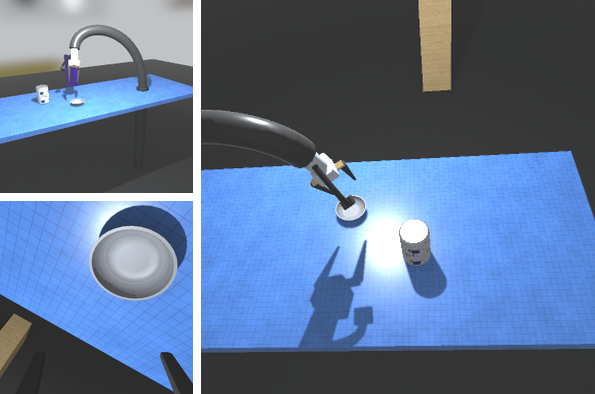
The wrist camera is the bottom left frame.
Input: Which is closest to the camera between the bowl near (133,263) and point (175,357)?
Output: The bowl near (133,263).
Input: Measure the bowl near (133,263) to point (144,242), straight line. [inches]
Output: 1.0 in.
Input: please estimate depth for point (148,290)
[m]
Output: 0.230 m.
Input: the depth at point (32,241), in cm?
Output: 24.9 cm.
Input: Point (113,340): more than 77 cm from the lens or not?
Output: No.
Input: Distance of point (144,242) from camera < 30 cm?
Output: Yes.
